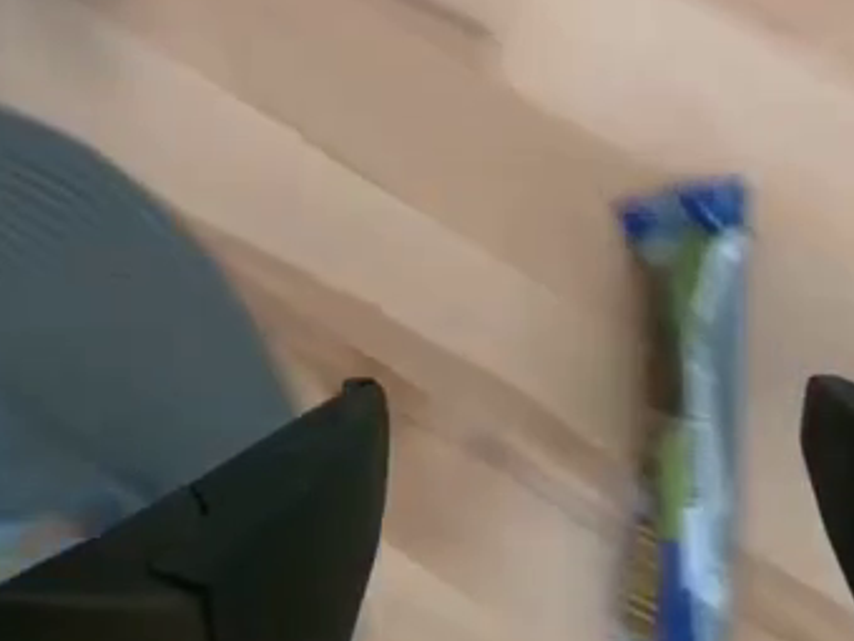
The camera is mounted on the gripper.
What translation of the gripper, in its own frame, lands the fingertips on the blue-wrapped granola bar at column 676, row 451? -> Right by 22 millimeters, then down by 51 millimeters, then forward by 72 millimeters.
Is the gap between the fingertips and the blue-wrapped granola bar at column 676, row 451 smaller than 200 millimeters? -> Yep.
